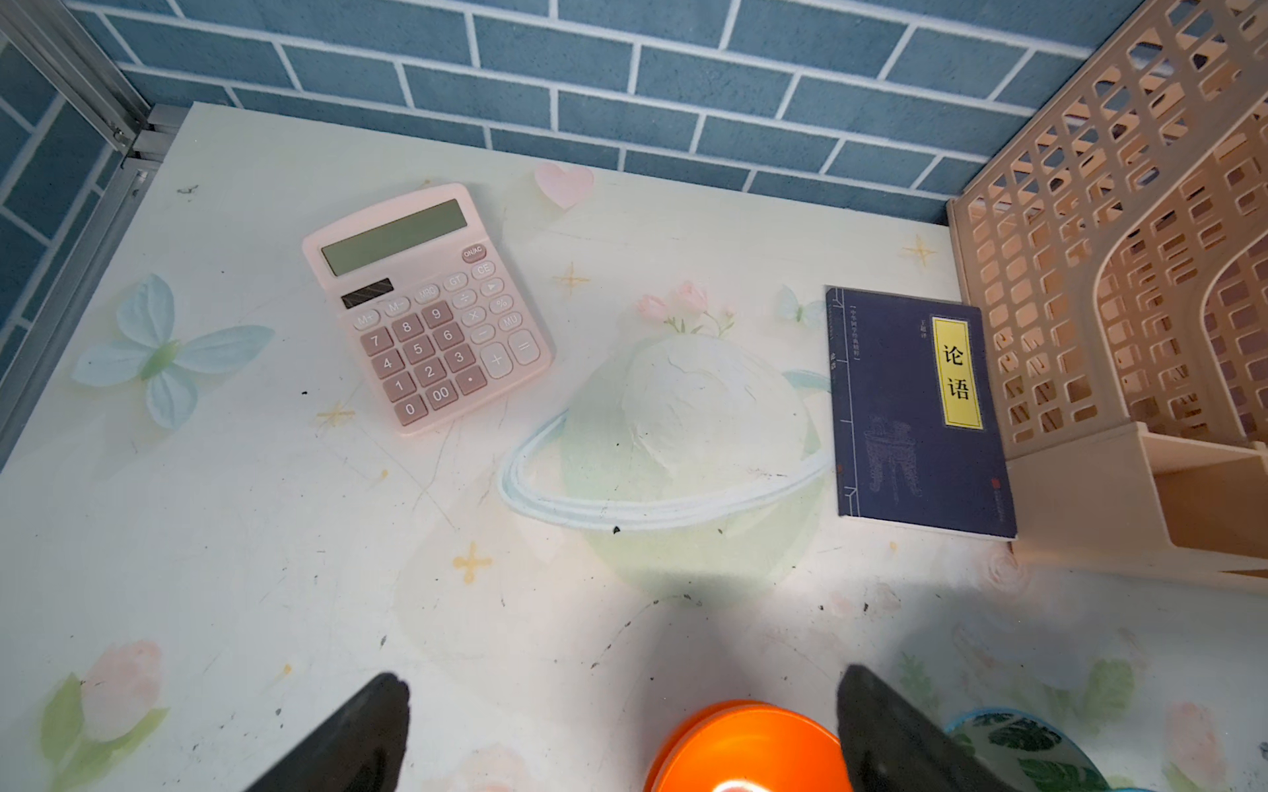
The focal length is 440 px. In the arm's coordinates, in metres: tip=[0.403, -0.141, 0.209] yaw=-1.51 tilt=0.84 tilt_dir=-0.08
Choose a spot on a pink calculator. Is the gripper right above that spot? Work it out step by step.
Pink calculator: pixel (429, 303)
Where the gripper would land: (573, 629)
Error right in the picture ≈ -0.107 m
Error up in the picture ≈ 0.196 m
Picture right, in the arm's axes = (cos(yaw), sin(yaw)) = (cos(-1.51), sin(-1.51)) = (0.061, -0.998)
Picture up, in the arm's axes = (-sin(yaw), cos(yaw)) = (0.998, 0.061)
Move = error right × picture right + error up × picture up = -0.107 × (0.061, -0.998) + 0.196 × (0.998, 0.061) = (0.189, 0.119) m
New position = tip + move = (0.403, -0.141) + (0.189, 0.119) = (0.592, -0.022) m
Distance to move = √(0.189² + 0.119²) = 0.223 m
Lined up (within 0.02 m)? 0.223 ≥ 0.02, so no
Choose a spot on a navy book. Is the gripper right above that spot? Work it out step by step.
Navy book: pixel (922, 471)
Where the gripper would land: (573, 629)
Error right in the picture ≈ 0.258 m
Error up in the picture ≈ 0.100 m
Picture right, in the arm's axes = (cos(yaw), sin(yaw)) = (cos(-1.51), sin(-1.51)) = (0.061, -0.998)
Picture up, in the arm's axes = (-sin(yaw), cos(yaw)) = (0.998, 0.061)
Move = error right × picture right + error up × picture up = 0.258 × (0.061, -0.998) + 0.100 × (0.998, 0.061) = (0.116, -0.251) m
New position = tip + move = (0.403, -0.141) + (0.116, -0.251) = (0.519, -0.392) m
Distance to move = √(0.116² + (-0.251)²) = 0.277 m
Lined up (within 0.02 m)? 0.277 ≥ 0.02, so no
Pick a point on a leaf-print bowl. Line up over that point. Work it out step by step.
Leaf-print bowl: pixel (1037, 760)
Where the gripper would land: (573, 629)
Error right in the picture ≈ 0.260 m
Error up in the picture ≈ -0.064 m
Picture right, in the arm's axes = (cos(yaw), sin(yaw)) = (cos(-1.51), sin(-1.51)) = (0.061, -0.998)
Picture up, in the arm's axes = (-sin(yaw), cos(yaw)) = (0.998, 0.061)
Move = error right × picture right + error up × picture up = 0.260 × (0.061, -0.998) + (-0.064) × (0.998, 0.061) = (-0.048, -0.263) m
New position = tip + move = (0.403, -0.141) + (-0.048, -0.263) = (0.355, -0.404) m
Distance to move = √((-0.048)² + (-0.263)²) = 0.267 m
Lined up before moving (within 0.02 m)? 0.267 ≥ 0.02, so no
